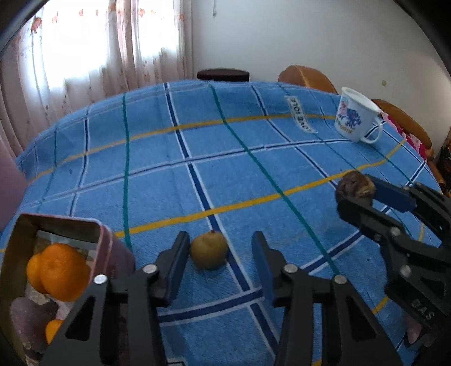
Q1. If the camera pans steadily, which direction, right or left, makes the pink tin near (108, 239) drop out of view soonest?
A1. right

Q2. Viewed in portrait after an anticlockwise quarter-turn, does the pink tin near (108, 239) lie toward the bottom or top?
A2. bottom

